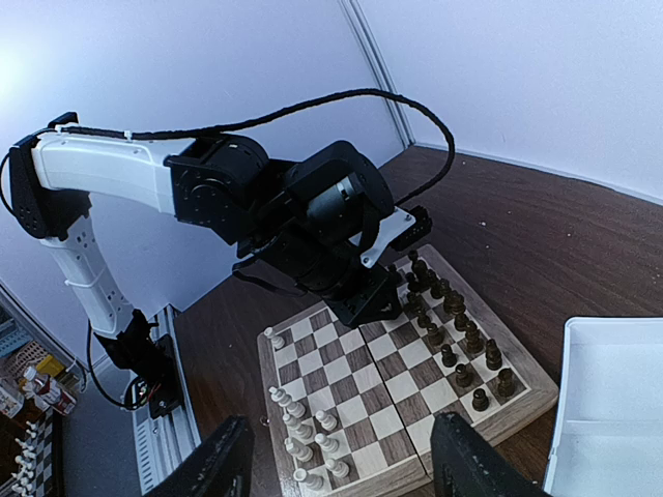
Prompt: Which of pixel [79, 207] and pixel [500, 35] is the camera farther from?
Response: Pixel [500, 35]

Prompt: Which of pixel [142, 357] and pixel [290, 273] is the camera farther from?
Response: Pixel [142, 357]

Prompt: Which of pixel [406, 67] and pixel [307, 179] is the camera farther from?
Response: Pixel [406, 67]

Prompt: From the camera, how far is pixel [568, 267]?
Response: Around 380 millimeters

